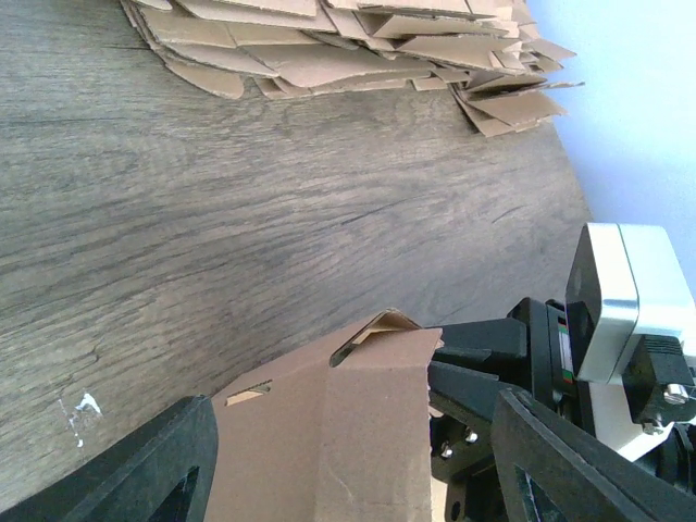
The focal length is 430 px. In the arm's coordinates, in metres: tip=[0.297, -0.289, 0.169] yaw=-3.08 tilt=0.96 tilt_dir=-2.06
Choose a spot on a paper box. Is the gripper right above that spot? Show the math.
Paper box: at (322, 426)
Where the gripper would land: (169, 416)
Error right in the picture: about 0.015 m
Error up in the picture: about -0.003 m
Picture right, in the arm's axes = (cos(yaw), sin(yaw)) = (cos(-3.08), sin(-3.08)) = (-0.998, -0.062)
Picture up, in the arm's axes = (-sin(yaw), cos(yaw)) = (0.062, -0.998)
Move = error right * picture right + error up * picture up = 0.015 * (-0.998, -0.062) + (-0.003) * (0.062, -0.998) = (-0.015, 0.002) m
Goal = tip + move = (0.297, -0.289) + (-0.015, 0.002) = (0.282, -0.287) m
Length of the move = sqrt((-0.015)^2 + 0.002^2) = 0.015 m
Lined up (within 0.02 m)? 0.015 < 0.02, so yes
